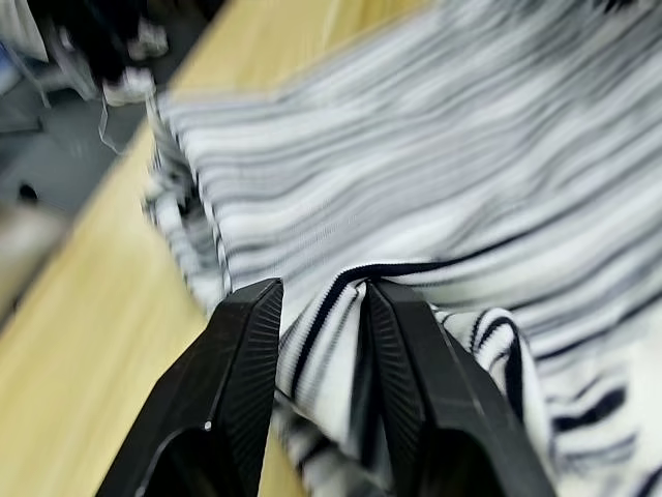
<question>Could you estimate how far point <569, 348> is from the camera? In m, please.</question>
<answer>0.089 metres</answer>
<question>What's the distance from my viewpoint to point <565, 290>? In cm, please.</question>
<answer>9.6 centimetres</answer>
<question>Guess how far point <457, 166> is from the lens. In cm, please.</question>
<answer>14.7 centimetres</answer>
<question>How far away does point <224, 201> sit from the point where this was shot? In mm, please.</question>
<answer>143 millimetres</answer>
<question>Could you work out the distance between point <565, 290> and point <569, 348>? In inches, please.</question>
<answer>0.7 inches</answer>
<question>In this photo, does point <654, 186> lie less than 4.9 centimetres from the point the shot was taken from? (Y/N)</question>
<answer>N</answer>
